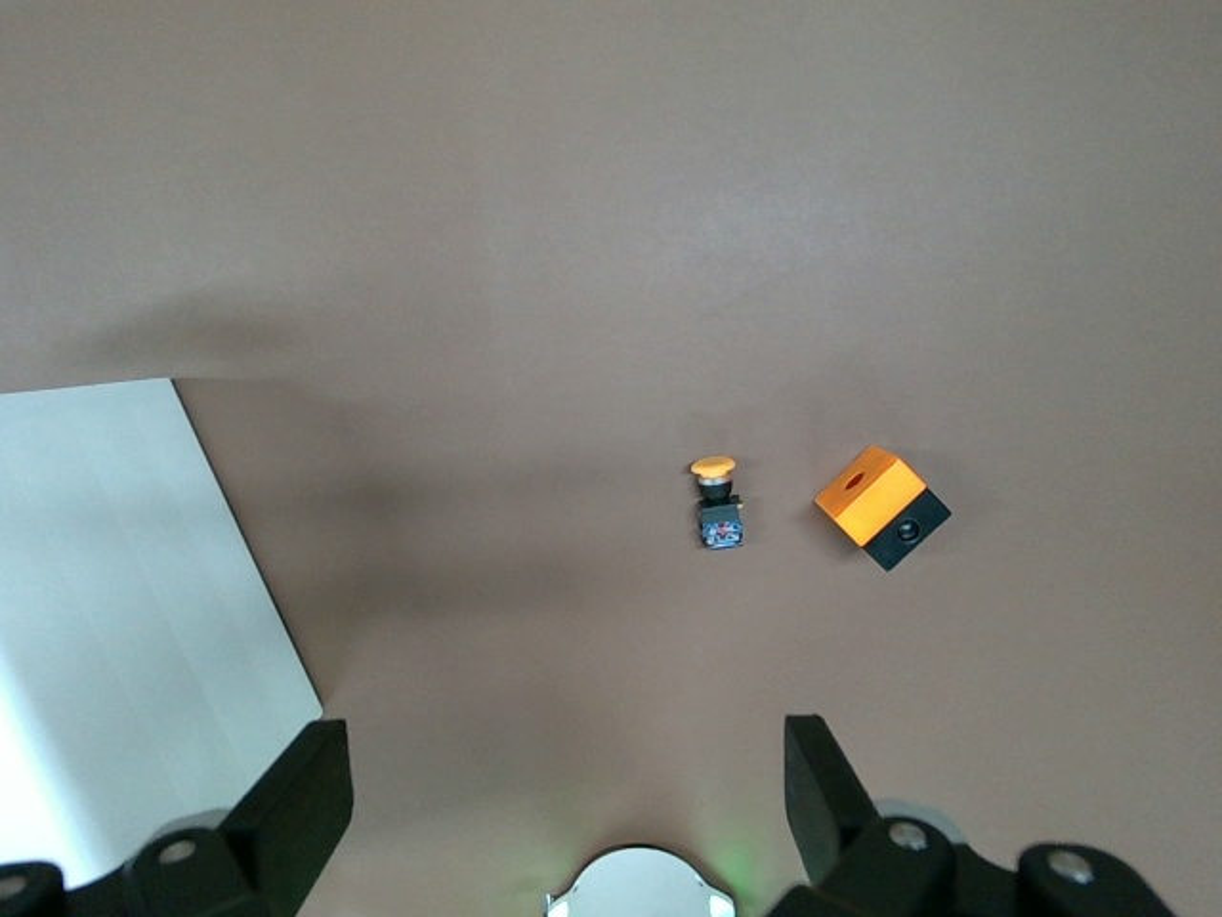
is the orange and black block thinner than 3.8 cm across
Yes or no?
No

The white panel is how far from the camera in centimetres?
52.4

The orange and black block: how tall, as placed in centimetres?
7.4

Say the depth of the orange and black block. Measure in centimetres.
58.8

